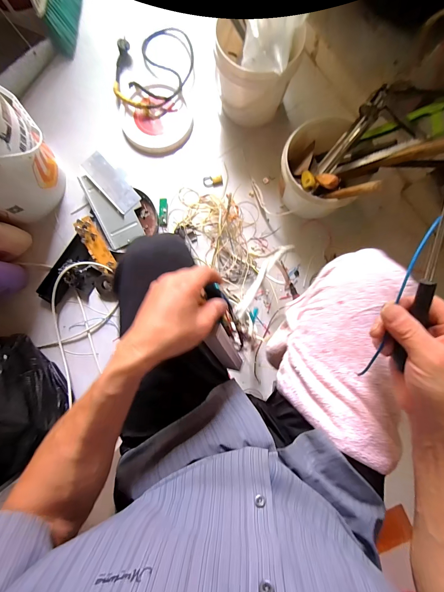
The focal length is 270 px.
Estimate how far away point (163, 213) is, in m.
0.815
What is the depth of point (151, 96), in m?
0.823
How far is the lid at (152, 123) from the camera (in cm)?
84.6
